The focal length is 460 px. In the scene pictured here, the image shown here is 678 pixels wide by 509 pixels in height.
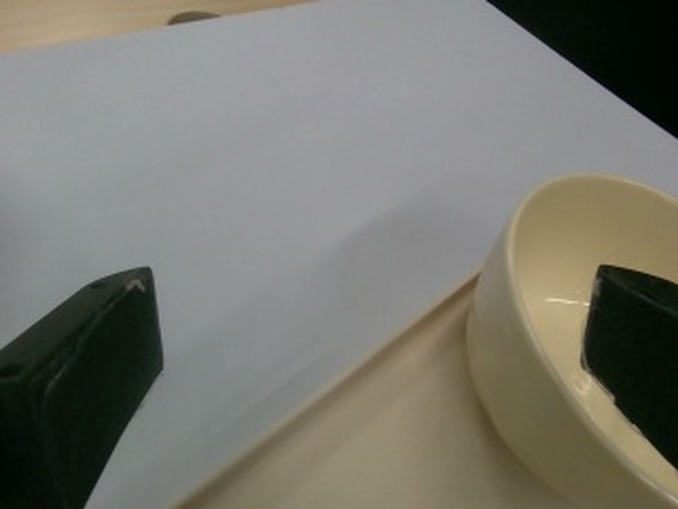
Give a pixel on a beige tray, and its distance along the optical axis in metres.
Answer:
(386, 446), 0.156 metres

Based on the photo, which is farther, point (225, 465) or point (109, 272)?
point (109, 272)

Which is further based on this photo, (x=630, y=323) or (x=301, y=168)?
(x=301, y=168)

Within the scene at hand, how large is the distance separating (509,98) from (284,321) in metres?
0.23

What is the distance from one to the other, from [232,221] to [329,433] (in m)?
0.09

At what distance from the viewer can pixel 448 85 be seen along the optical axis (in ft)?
0.96

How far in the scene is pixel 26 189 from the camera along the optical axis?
6.90 inches

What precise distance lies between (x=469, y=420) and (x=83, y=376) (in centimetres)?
14.1

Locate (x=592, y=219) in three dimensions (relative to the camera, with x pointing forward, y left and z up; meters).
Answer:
(0.187, -0.101, 0.014)

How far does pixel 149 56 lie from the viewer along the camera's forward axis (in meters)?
0.23

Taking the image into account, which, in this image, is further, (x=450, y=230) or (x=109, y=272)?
(x=450, y=230)

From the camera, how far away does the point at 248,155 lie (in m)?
0.22

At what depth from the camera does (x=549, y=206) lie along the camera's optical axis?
0.576ft

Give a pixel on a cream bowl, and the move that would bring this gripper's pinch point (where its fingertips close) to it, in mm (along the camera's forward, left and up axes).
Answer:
[513,350], offset (20, -44, -20)

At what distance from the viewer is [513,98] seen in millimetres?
306

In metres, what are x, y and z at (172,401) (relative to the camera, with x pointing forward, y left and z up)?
(0.148, 0.054, -0.048)

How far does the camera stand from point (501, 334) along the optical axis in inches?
5.47

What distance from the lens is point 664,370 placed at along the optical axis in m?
0.07

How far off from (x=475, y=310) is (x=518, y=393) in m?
0.03
